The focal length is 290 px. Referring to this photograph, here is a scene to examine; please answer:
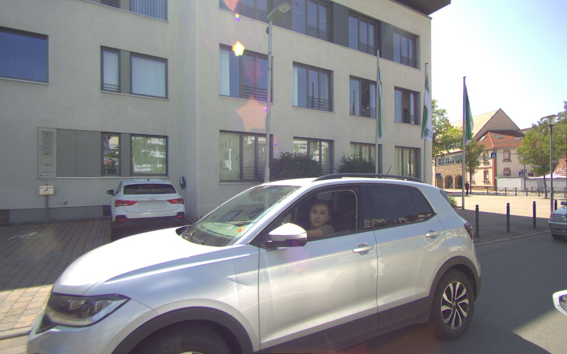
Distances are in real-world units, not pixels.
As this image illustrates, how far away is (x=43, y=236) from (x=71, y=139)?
15.4 feet

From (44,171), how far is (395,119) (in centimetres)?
1664

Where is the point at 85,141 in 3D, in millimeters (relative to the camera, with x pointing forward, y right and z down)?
(11158, -7688, -1402)

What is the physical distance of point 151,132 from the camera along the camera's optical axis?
12.5 m

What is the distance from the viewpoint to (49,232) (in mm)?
8055

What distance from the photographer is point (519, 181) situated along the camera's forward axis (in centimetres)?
4484

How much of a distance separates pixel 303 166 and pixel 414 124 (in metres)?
9.84

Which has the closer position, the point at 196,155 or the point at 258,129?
the point at 196,155

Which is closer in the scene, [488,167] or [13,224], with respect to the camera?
[13,224]

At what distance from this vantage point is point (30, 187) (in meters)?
10.4

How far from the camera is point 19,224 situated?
30.6ft

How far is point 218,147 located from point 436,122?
174 ft

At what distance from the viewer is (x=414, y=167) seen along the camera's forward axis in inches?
699

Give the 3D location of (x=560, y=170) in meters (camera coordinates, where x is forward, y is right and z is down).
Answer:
(43.62, 41.25, -1.17)

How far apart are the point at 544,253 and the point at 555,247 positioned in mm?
877

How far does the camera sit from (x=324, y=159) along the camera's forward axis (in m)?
14.6

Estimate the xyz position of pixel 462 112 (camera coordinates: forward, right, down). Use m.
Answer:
(15.86, 9.63, -3.48)

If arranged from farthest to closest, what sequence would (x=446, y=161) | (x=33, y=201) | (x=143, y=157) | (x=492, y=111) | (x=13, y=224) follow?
(x=446, y=161) > (x=492, y=111) > (x=143, y=157) > (x=33, y=201) > (x=13, y=224)

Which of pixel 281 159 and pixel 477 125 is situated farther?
pixel 477 125

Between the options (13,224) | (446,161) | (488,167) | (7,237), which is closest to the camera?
(7,237)

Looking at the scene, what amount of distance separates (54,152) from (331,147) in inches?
444

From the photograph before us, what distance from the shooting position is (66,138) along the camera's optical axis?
1087cm

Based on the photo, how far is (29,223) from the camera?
946cm
